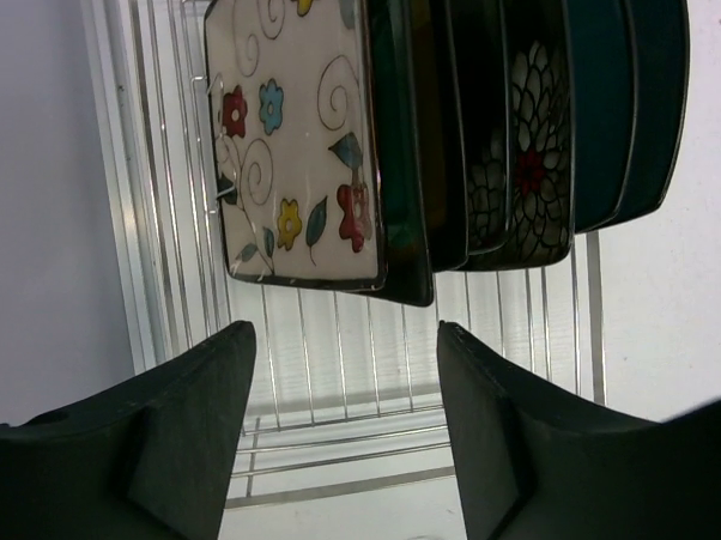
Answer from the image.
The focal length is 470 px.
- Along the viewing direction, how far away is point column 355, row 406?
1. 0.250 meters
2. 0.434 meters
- 2
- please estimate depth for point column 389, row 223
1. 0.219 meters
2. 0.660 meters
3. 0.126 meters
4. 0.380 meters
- 1
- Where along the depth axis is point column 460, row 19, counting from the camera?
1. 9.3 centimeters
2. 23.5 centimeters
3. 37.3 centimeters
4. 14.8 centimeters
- 2
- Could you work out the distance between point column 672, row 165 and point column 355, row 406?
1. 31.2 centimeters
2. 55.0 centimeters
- 1
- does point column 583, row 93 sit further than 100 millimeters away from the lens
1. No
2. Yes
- 2
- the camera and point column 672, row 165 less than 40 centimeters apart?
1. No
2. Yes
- 2
